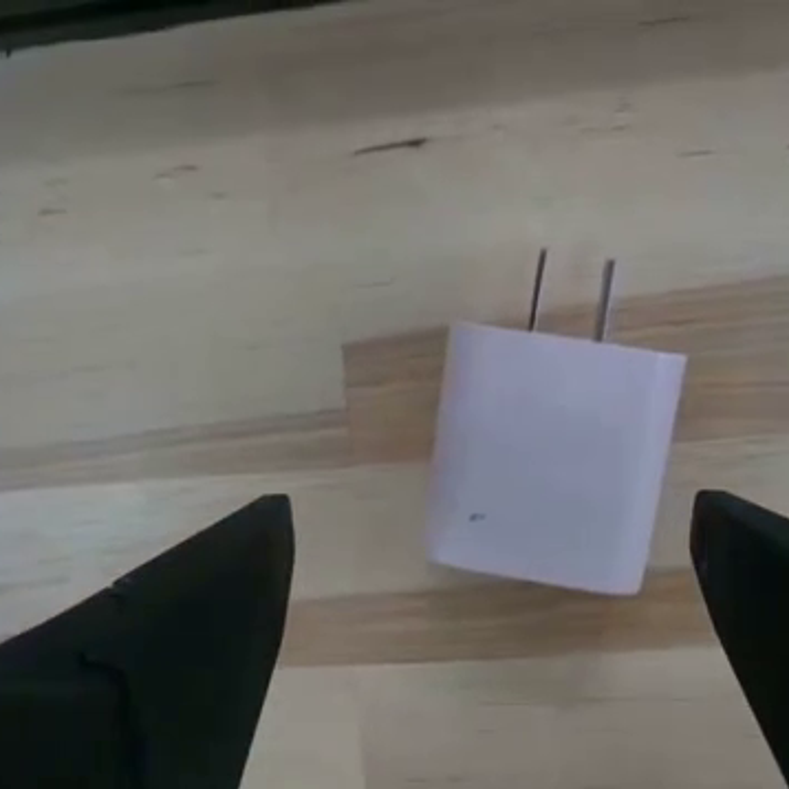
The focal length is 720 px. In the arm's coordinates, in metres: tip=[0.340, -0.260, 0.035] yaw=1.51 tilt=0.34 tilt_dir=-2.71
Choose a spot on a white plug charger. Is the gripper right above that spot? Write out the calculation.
White plug charger: pixel (554, 459)
Spot straight below the gripper: (514, 495)
Offset right in the image ~ 0.007 m
Offset up in the image ~ 0.006 m
Image right, in the arm's axes = (cos(yaw), sin(yaw)) = (cos(1.51), sin(1.51)) = (0.061, 0.998)
Image up, in the arm's axes = (-sin(yaw), cos(yaw)) = (-0.998, 0.061)
Move = offset right * image right + offset up * image up = 0.007 * (0.061, 0.998) + 0.006 * (-0.998, 0.061) = (-0.006, 0.007) m
Target = tip + move = (0.340, -0.260) + (-0.006, 0.007) = (0.334, -0.253) m
Length of the move = sqrt((-0.006)**2 + 0.007**2) = 0.009 m
Lined up (within 0.02 m)? 0.009 < 0.02, so yes
